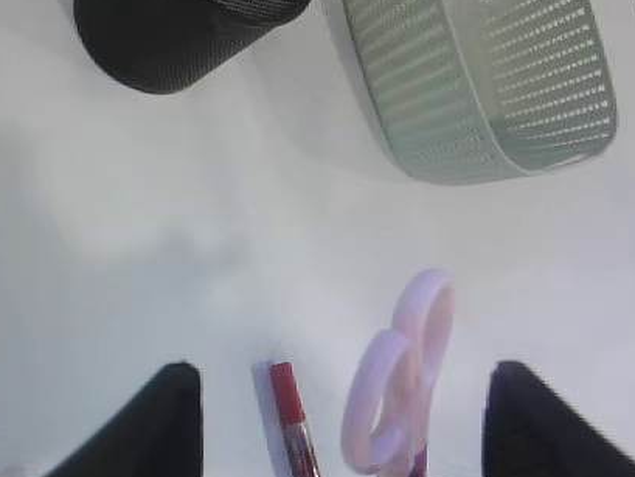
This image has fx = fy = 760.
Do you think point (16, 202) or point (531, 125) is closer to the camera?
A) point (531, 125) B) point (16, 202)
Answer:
B
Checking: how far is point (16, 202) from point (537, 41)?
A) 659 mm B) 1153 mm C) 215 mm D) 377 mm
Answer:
D
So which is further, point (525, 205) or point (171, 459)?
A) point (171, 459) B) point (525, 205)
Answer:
B
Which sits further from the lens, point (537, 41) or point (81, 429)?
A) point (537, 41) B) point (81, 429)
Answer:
A
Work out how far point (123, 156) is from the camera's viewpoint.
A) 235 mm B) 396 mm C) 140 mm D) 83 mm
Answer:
B
